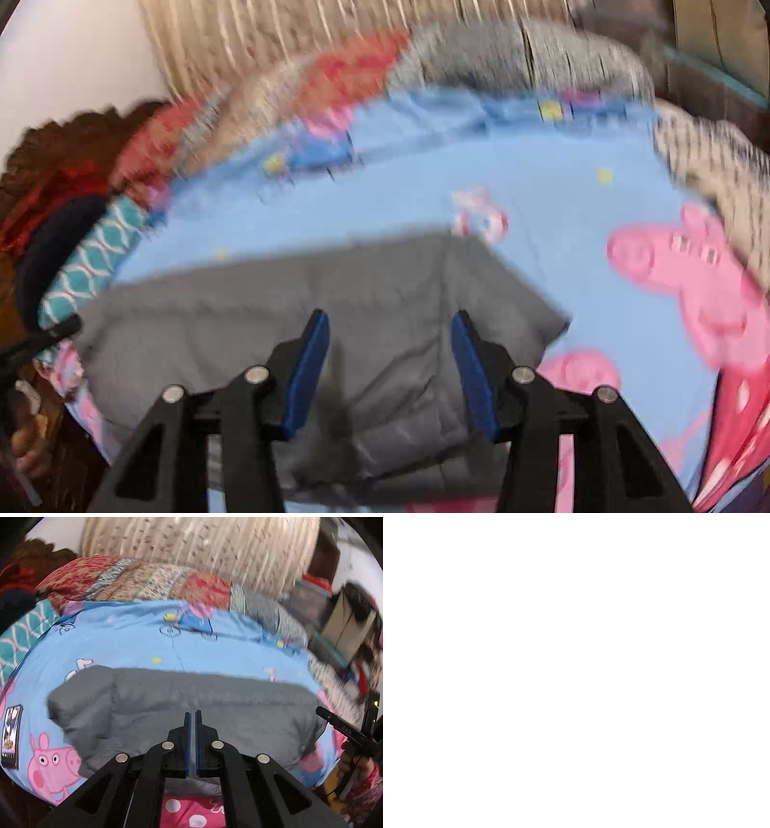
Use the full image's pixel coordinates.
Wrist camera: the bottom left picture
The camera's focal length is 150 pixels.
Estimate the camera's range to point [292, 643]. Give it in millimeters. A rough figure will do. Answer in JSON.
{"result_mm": 713}
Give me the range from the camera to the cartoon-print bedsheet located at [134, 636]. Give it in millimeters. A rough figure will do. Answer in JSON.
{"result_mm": 445}
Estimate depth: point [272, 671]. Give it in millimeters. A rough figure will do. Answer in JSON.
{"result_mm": 487}
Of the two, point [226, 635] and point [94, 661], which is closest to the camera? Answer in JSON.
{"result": "point [94, 661]"}
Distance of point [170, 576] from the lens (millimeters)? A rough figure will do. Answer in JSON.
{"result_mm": 590}
